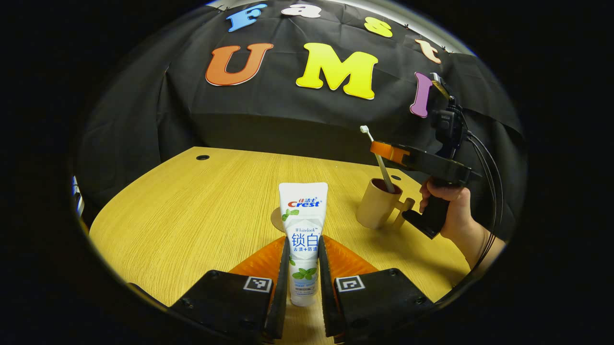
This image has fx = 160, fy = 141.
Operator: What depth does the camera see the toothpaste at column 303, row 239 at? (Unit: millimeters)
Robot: 129 mm
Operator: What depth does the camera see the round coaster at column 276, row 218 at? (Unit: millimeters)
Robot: 269 mm
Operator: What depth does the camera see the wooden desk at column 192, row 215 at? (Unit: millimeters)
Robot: 216 mm
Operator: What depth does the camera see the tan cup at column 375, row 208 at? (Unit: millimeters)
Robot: 256 mm
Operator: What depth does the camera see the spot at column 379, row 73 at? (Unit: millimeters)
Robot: 479 mm
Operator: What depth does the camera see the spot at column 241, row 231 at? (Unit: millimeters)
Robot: 220 mm
